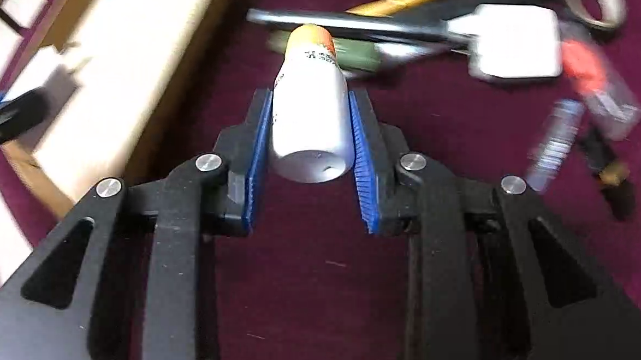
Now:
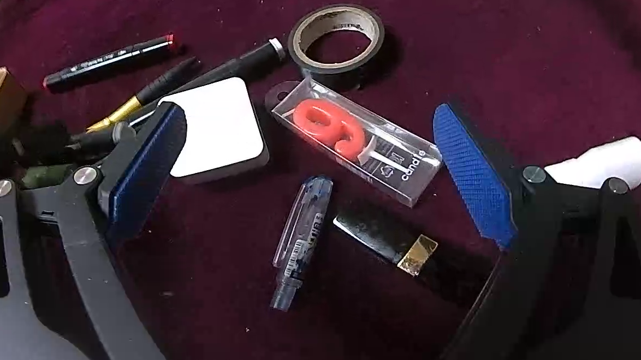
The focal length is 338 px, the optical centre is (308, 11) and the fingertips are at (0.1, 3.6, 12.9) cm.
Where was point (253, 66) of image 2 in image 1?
out of view
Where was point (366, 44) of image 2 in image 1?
[609, 12]
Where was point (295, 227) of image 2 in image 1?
[555, 132]
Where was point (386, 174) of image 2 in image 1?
[612, 114]
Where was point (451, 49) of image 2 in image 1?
out of view
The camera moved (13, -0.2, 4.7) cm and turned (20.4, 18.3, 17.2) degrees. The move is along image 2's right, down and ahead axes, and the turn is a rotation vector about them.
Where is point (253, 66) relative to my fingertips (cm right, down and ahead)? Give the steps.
Match in image 1: out of view, so can't triangulate
Estimated depth ~ 20.6 cm
Right of the camera ~ -3.5 cm
Down from the camera ~ 3.4 cm
From the fingertips = (right, down, depth) - fingertips = (-3.5, 3.4, 20.6) - (0.1, 3.6, 12.9) = (-3.6, -0.2, 7.7) cm
Is that point where the fingertips would close? no
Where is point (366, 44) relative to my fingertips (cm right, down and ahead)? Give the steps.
Match in image 1: (609, 12)
Lens distortion: too large to triangulate
Estimated depth ~ 21.2 cm
Right of the camera = (x - centre x) * depth / focal length = (366 - 308) * 21.2 / 338 = 3.6 cm
Down from the camera = (y - centre y) * depth / focal length = (44 - 11) * 21.2 / 338 = 2.1 cm
From the fingertips = (right, down, depth) - fingertips = (3.6, 2.1, 21.2) - (0.1, 3.6, 12.9) = (3.5, -1.5, 8.3) cm
Is that point where the fingertips would close? no
